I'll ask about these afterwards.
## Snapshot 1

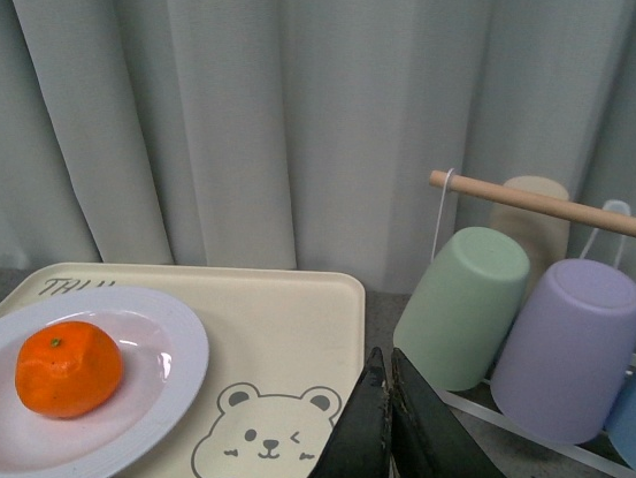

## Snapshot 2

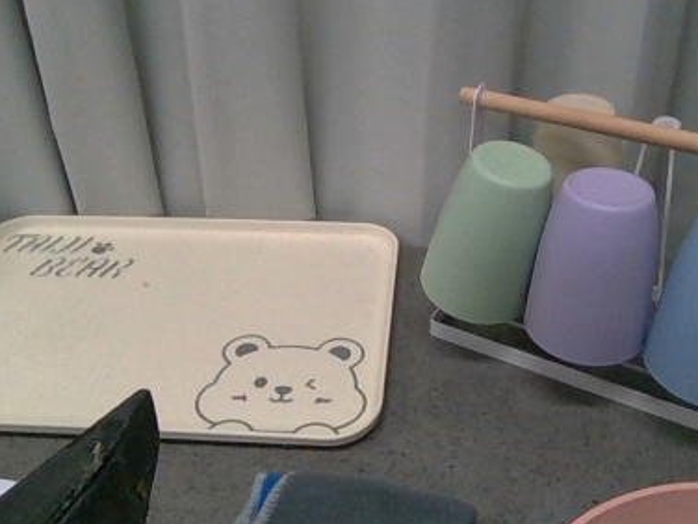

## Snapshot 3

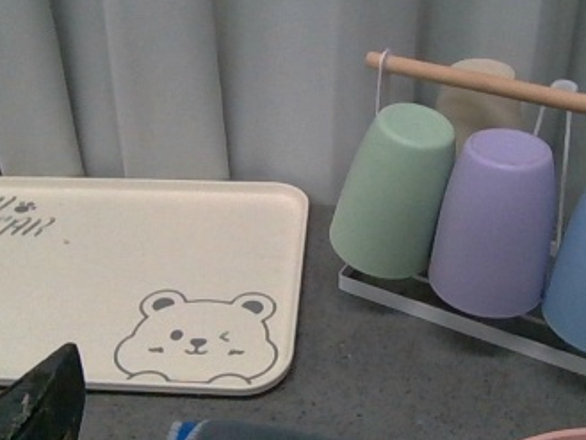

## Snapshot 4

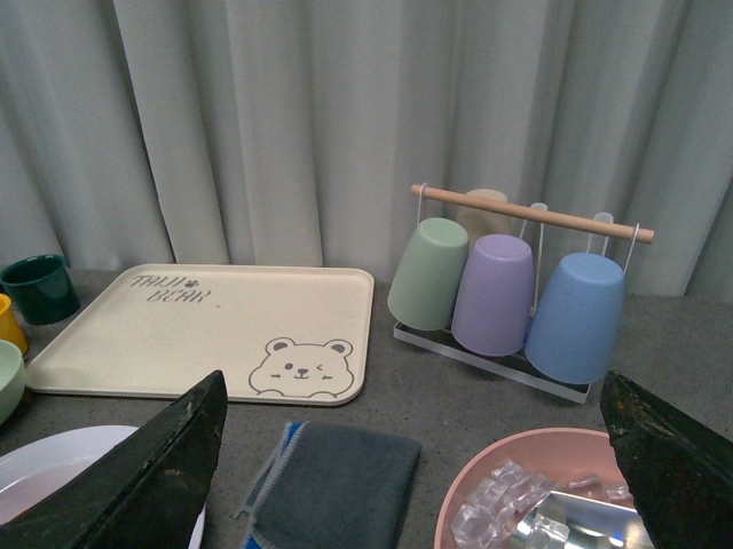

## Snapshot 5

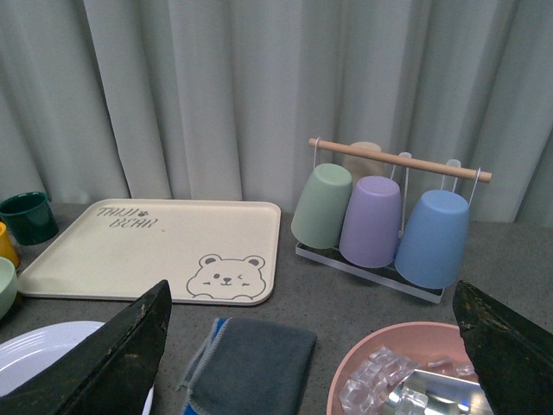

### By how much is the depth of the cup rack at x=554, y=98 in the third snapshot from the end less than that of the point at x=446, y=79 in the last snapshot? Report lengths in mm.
85 mm

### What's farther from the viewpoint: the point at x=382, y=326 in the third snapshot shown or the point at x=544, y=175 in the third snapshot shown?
the point at x=382, y=326 in the third snapshot shown

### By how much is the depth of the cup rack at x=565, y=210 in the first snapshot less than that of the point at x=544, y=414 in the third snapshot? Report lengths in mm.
135 mm

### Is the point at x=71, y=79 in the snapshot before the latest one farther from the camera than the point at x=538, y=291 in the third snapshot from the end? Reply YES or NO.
YES

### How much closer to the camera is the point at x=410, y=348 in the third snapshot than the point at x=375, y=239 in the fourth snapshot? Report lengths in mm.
144 mm

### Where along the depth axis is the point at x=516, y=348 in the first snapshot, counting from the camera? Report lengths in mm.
290 mm

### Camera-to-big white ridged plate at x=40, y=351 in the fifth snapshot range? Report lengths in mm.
407 mm

